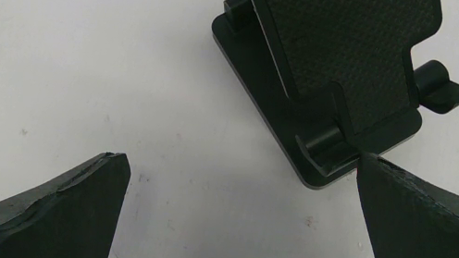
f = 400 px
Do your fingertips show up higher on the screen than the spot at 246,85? No.
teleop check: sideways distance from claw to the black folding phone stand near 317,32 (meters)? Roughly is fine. Roughly 0.03 m to the right for the black folding phone stand near 317,32.
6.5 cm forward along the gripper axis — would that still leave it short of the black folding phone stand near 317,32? no
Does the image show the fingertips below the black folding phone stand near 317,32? Yes.
